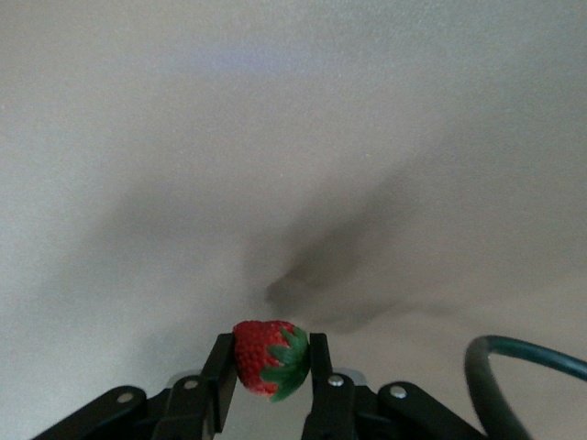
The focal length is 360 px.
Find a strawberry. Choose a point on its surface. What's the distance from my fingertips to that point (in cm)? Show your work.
Where the fingertips would meet: pixel (272, 350), depth ≈ 16.4 cm
Strawberry: pixel (271, 352), depth ≈ 13.6 cm
Ahead = object depth − fingertip depth = 13.6 − 16.4 = -2.8 cm
Right of the fingertips ≈ 0.2 cm
Down from the fingertips ≈ -0.9 cm
Distance = √(ahead² + right² + down²) = √((-2.8)² + 0.2² + (-0.9)²) = 2.9 cm
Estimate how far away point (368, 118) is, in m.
0.144
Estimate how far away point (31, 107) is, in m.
0.151
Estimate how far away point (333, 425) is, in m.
0.088
